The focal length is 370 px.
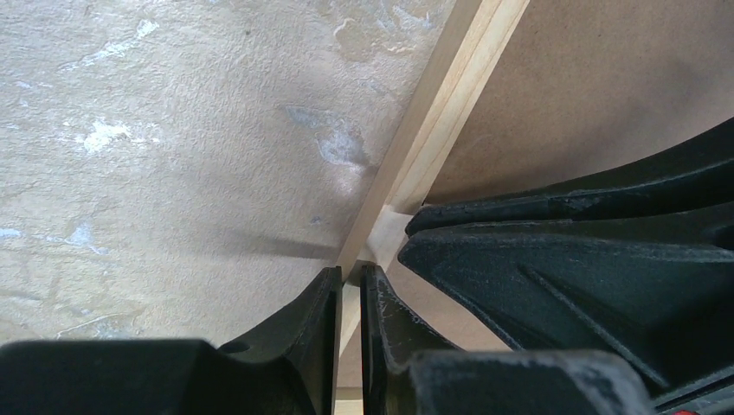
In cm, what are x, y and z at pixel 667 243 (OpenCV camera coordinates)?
(6.8, 0.7, 8.4)

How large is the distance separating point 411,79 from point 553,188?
5.9 centimetres

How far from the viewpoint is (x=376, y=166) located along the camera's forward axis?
14.3cm

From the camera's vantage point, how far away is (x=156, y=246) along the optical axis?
133mm

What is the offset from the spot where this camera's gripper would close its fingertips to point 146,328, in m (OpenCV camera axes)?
(-0.084, 0.023, 0.002)

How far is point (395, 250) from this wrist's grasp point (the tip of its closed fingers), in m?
0.019

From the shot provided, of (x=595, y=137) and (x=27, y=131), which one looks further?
(x=595, y=137)

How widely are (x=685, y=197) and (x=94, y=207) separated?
0.178 meters

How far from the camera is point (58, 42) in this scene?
0.097 m

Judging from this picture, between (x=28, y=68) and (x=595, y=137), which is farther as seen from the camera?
(x=595, y=137)

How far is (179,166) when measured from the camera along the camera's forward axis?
0.121 metres

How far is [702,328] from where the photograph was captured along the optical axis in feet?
0.303

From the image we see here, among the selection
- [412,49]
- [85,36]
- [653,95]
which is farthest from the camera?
[653,95]

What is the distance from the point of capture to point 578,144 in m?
0.155

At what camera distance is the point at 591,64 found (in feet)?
0.450

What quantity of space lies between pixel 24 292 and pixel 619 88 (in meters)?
0.233

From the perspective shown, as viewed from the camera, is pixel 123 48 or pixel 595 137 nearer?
pixel 123 48

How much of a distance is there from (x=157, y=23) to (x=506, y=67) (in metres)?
0.109

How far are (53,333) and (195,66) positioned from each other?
0.116 m

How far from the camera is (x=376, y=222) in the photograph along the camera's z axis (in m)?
0.140

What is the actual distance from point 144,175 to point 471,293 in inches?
4.38

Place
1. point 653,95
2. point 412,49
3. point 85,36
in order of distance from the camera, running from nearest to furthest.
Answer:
point 85,36
point 412,49
point 653,95

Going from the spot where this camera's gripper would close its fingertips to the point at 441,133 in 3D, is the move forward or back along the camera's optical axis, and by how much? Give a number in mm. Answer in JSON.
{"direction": "back", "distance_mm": 21}

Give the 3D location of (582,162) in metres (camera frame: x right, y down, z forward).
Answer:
(0.091, -0.021, 0.160)

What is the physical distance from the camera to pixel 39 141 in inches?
4.19

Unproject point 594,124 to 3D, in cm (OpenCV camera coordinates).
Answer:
(9.1, -3.6, 15.2)

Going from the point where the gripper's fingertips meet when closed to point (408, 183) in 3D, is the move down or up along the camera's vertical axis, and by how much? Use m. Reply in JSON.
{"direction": "up", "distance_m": 0.035}
